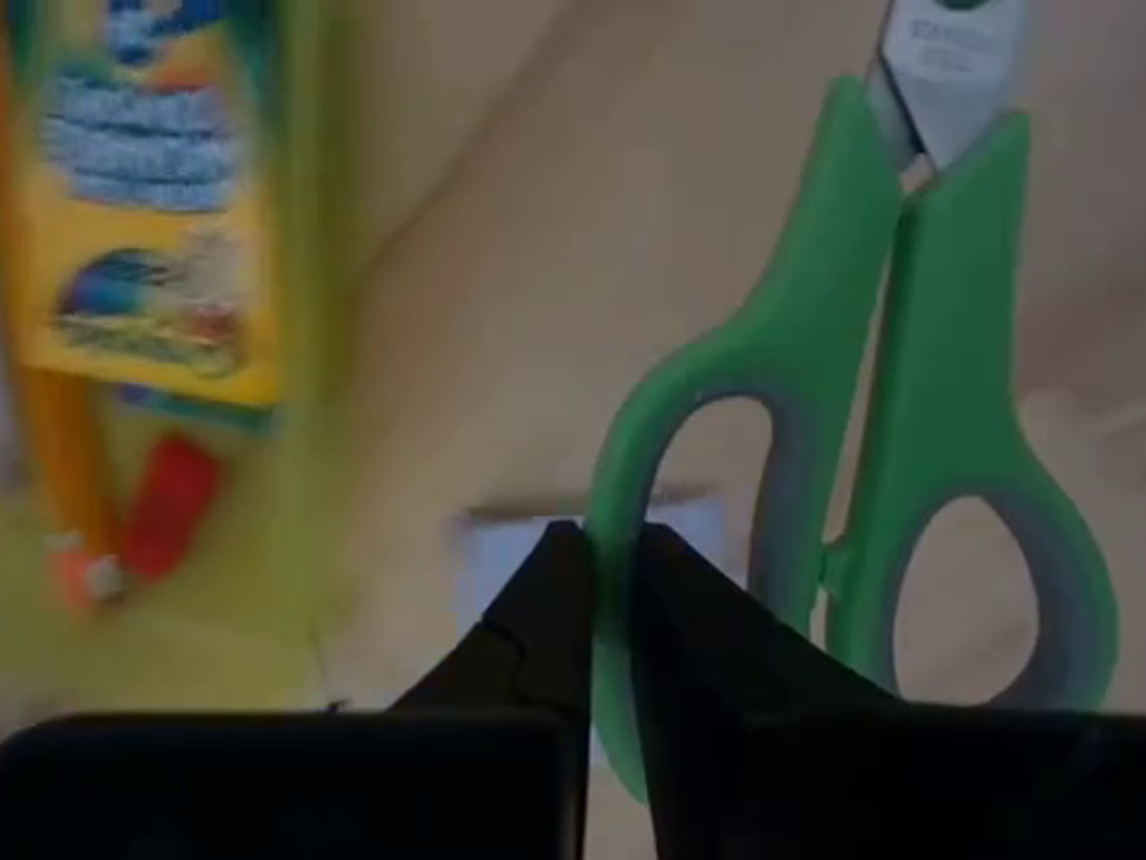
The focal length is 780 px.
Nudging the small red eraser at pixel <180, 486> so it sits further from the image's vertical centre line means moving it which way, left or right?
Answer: left
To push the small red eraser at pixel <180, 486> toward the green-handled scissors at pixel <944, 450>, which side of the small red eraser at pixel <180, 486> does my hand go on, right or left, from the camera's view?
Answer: left
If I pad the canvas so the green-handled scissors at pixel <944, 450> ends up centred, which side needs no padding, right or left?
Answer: left
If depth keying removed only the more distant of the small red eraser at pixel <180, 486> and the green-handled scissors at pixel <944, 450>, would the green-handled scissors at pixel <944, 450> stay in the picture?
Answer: yes
